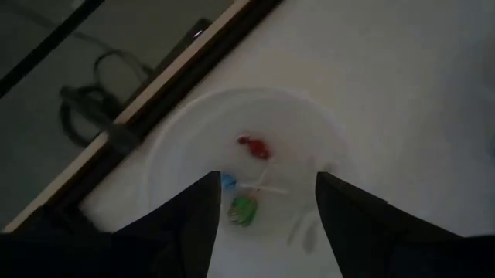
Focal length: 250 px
- Is the gripper currently to the right of the white bucket at [178, 147], so that it must move left?
- Yep
- Is the green-wrapped lollipop at [244, 208] less than 30 centimetres from the gripper's fingertips?
- Yep
- 10 centimetres forward along the gripper axis — would that still leave it short of the white bucket at [178, 147]?
- Yep
